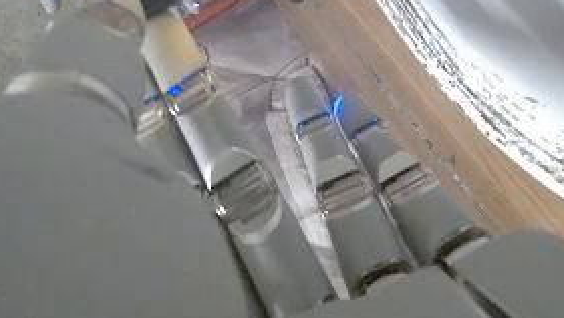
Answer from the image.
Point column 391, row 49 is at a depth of 32.4 centimeters.
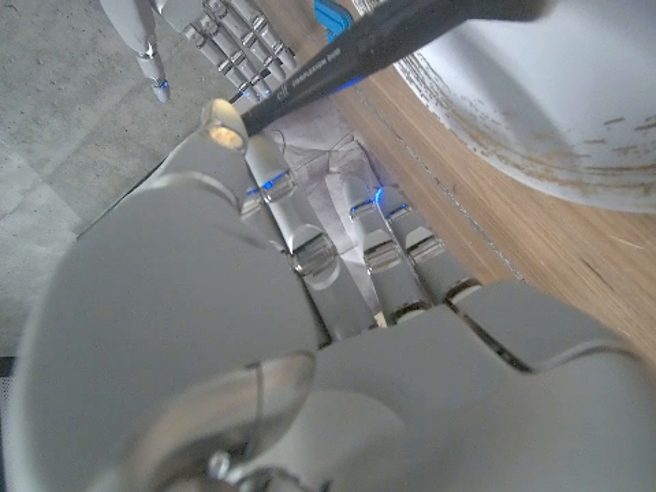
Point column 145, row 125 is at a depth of 90.1 centimeters.
